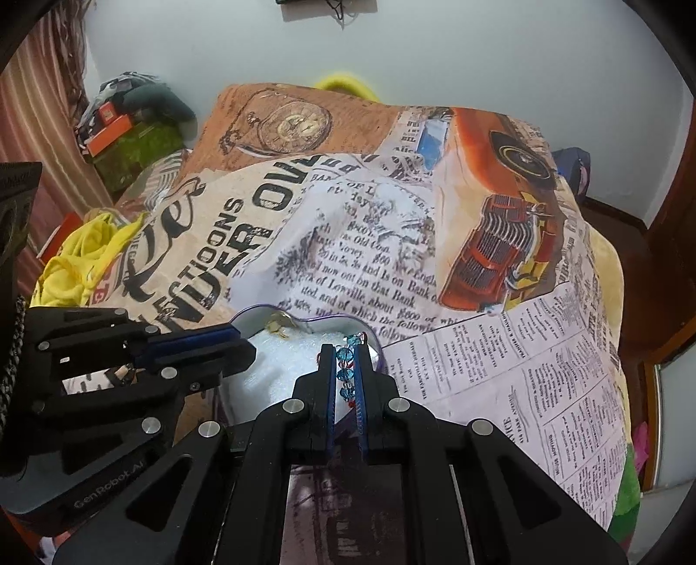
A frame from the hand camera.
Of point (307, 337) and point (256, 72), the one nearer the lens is point (307, 337).
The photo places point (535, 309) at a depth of seventeen centimetres.
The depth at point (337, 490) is twelve centimetres.
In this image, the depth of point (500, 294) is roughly nineteen centimetres.
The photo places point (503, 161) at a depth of thirty-seven centimetres.
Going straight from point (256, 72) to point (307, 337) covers one hundred forty-one centimetres.
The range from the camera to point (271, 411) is seven centimetres.
